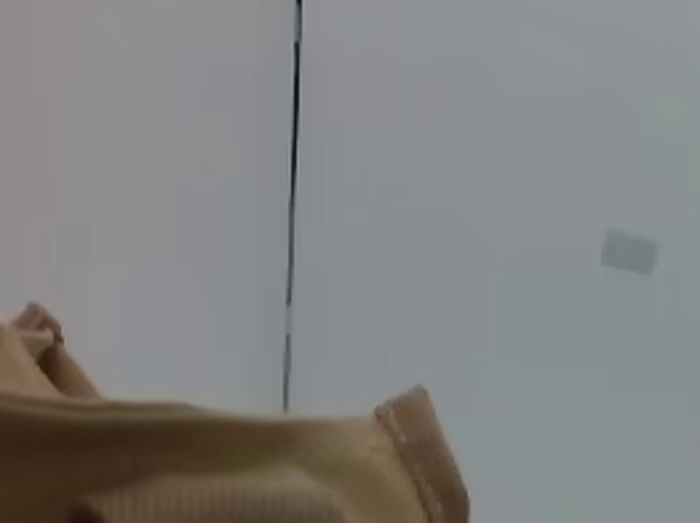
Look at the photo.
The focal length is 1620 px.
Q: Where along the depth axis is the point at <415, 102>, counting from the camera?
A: ~0.899 m
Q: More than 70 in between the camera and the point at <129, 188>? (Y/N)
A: N
